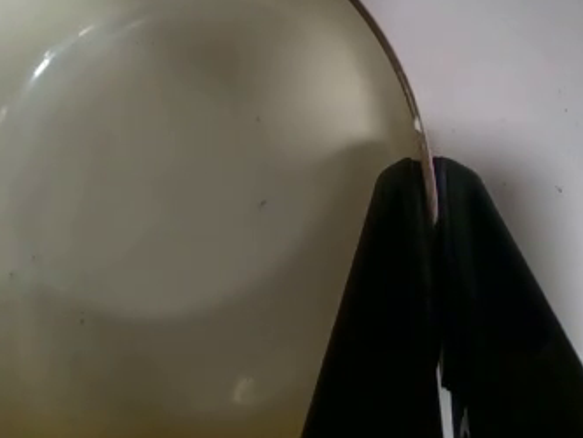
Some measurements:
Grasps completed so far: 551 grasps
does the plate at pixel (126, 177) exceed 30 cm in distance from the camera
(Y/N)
N.
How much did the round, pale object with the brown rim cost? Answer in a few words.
Can't tell from the photo.
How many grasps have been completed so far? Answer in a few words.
551 grasps
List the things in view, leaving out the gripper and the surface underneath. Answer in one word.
Dish
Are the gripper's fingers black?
Yes, the gripper's fingers are black.
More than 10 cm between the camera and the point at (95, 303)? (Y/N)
Y.
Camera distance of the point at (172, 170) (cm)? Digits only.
17.7
